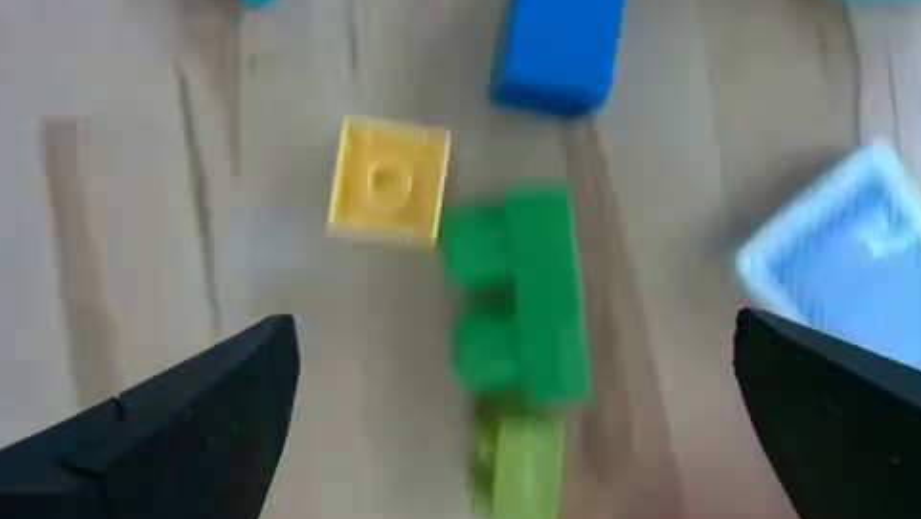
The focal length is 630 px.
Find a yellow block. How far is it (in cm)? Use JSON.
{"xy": [387, 179], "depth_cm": 18.3}
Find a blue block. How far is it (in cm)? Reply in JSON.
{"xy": [556, 12], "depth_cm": 17.8}
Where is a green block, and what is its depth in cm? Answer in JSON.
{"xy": [514, 315], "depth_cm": 18.3}
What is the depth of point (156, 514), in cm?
6.5
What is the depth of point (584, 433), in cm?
21.0
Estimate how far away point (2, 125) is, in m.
0.191
